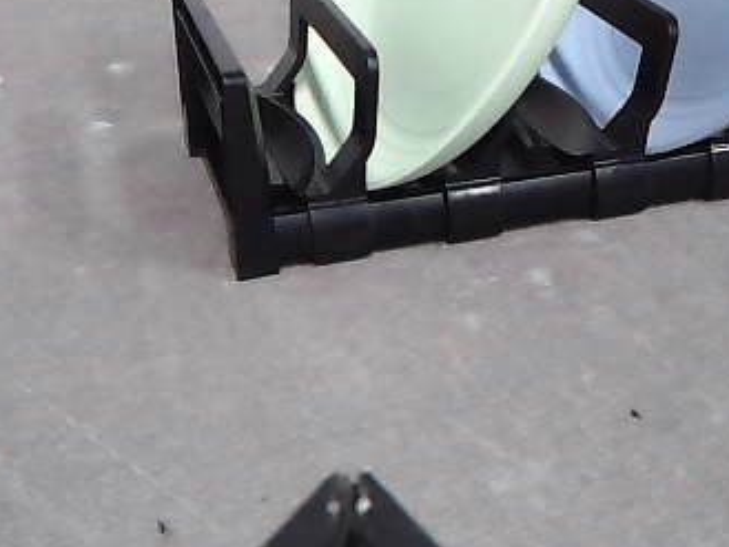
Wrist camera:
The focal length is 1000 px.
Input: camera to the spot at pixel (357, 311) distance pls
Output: 354 mm
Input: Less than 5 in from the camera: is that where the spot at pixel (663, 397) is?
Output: no
